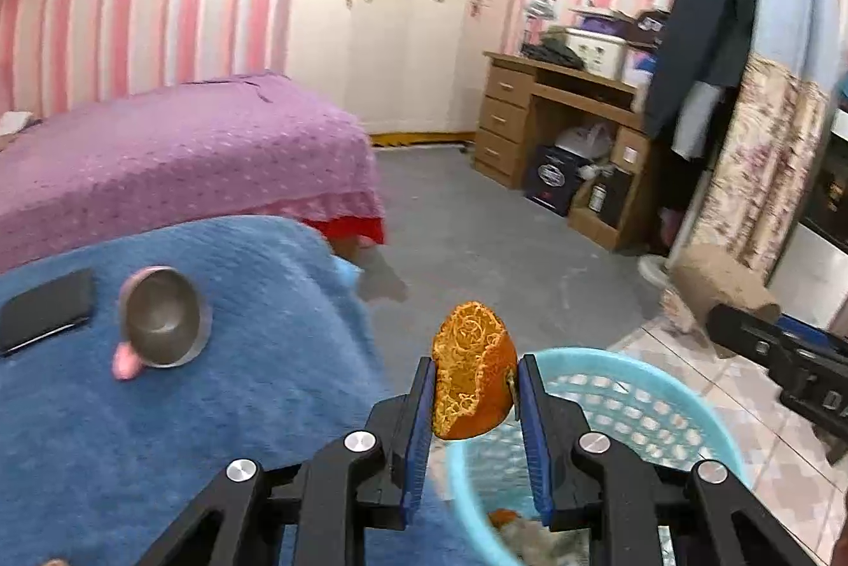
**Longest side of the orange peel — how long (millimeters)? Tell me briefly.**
41mm, roughly.

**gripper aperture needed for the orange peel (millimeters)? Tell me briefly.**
It measures about 23mm.

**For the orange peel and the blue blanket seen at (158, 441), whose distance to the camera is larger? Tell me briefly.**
I'd go with the blue blanket.

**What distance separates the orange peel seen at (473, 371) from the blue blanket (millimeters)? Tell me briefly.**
Approximately 246mm.

